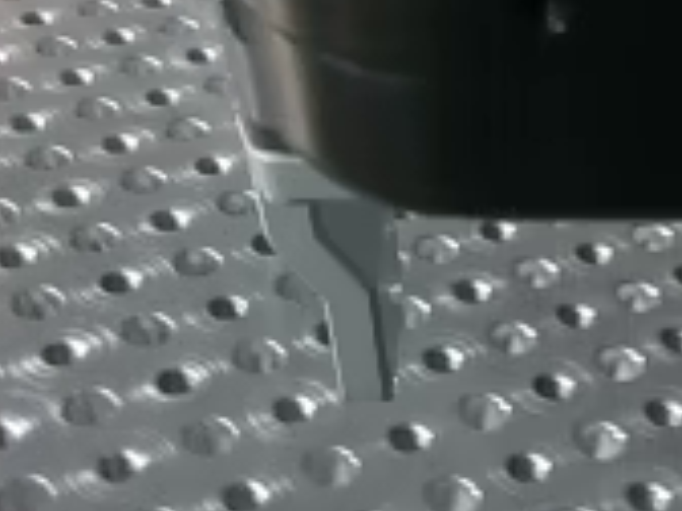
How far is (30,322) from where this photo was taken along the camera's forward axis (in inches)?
8.72

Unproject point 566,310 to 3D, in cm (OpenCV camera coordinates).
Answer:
(4.2, 1.0, 22.8)

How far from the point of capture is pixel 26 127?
0.895ft

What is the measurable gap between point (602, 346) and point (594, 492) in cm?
3.5

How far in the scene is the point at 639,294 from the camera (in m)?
0.233

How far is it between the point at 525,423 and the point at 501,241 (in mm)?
51

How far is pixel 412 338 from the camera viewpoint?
0.721 feet

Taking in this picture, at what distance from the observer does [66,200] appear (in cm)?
25.3

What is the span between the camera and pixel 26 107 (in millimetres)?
275

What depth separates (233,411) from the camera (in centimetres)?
20.5

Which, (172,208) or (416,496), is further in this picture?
(172,208)

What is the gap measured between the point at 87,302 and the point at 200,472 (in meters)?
0.046

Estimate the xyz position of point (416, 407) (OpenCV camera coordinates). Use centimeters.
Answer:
(1.2, 2.6, 20.6)

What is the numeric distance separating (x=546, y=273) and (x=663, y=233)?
0.029 meters

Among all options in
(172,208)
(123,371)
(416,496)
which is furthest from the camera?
(172,208)

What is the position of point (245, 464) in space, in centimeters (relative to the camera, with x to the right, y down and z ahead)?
(-1.5, 3.3, 19.6)

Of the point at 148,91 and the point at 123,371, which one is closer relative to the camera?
the point at 123,371

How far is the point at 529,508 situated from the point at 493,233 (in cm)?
7.4

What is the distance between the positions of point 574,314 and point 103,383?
8.4cm

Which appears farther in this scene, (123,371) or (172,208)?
(172,208)

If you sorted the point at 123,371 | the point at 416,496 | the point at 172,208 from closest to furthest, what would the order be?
the point at 416,496, the point at 123,371, the point at 172,208

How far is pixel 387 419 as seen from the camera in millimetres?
204

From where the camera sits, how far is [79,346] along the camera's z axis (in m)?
0.217
